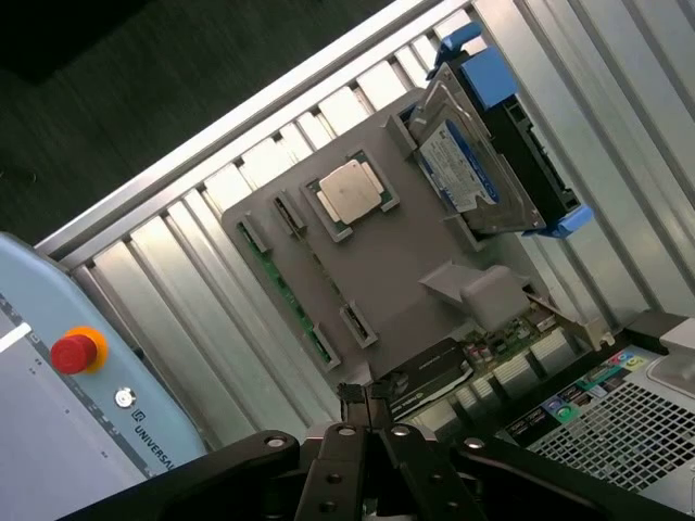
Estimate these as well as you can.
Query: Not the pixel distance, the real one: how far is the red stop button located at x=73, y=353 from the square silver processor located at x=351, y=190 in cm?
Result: approximately 24.6cm
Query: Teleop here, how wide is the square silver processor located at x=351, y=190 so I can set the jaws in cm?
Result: approximately 4.8cm
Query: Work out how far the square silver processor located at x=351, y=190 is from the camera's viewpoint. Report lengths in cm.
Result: approximately 35.2cm
